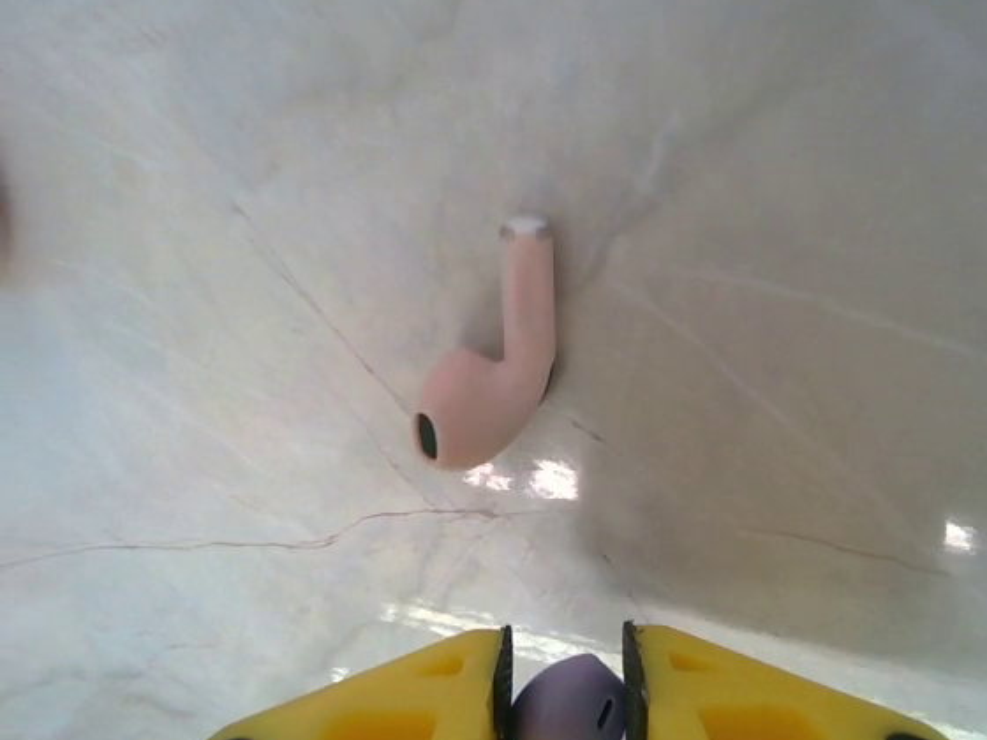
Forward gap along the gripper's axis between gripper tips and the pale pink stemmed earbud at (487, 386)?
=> 9 mm
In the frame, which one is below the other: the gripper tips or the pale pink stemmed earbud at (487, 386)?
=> the gripper tips
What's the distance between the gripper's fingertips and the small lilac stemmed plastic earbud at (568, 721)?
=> 10 mm
